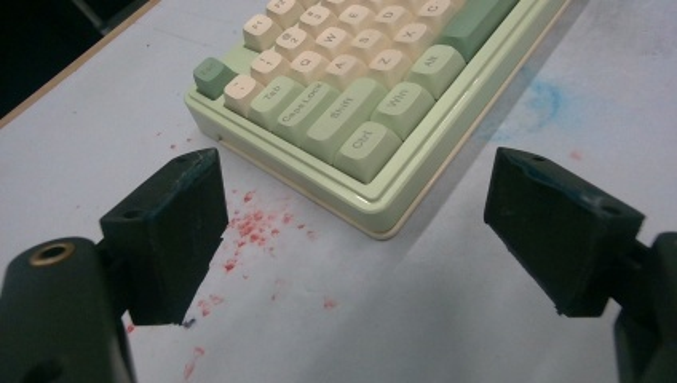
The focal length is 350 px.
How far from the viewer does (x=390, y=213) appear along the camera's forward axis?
0.127 meters

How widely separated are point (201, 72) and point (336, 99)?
0.078m

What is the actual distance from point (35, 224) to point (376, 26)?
0.245 metres

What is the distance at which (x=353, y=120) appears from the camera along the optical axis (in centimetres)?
14.0

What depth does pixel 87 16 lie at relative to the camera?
1321mm

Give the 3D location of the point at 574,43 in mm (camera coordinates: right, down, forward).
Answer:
(109, -69, 160)

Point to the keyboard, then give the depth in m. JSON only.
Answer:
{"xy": [350, 96], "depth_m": 0.145}

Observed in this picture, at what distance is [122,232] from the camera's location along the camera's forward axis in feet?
0.221

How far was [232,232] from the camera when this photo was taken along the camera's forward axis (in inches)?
6.54

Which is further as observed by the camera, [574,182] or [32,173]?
[32,173]

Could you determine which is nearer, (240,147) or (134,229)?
(134,229)

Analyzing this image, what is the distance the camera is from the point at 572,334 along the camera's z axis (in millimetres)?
102

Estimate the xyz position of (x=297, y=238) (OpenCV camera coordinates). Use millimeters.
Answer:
(-18, 20, 152)

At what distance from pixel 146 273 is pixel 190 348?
0.086 m

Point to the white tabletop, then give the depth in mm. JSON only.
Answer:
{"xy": [447, 318], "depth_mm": 115}

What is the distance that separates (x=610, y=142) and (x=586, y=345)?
0.076 meters

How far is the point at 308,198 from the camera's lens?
16.2 centimetres

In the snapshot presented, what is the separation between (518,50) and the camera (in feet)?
0.496

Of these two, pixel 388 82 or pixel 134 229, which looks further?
pixel 388 82
